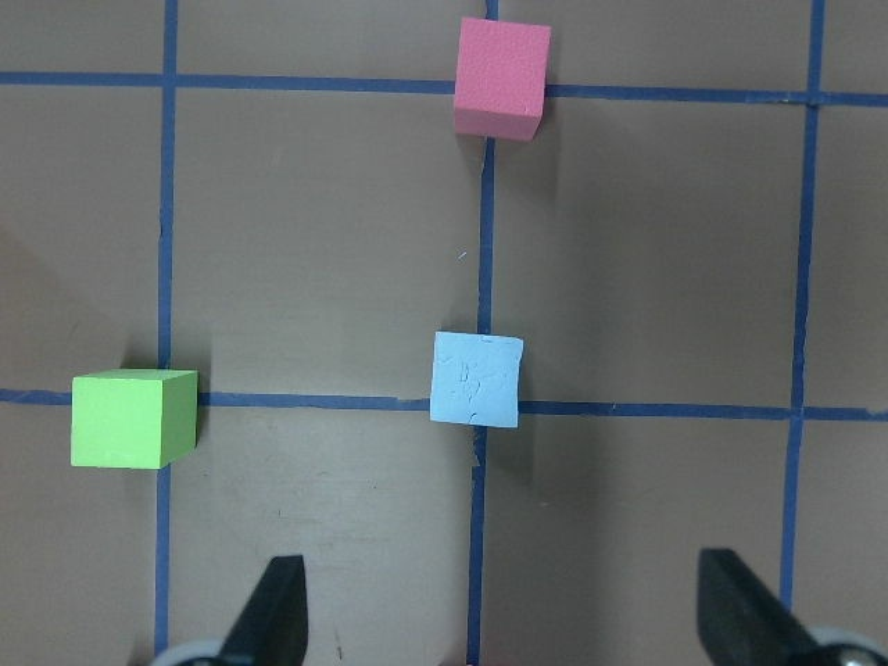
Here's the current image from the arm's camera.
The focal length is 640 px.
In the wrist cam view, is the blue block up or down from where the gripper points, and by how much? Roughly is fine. up by 6 mm
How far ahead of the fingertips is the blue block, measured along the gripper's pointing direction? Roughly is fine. around 269 mm
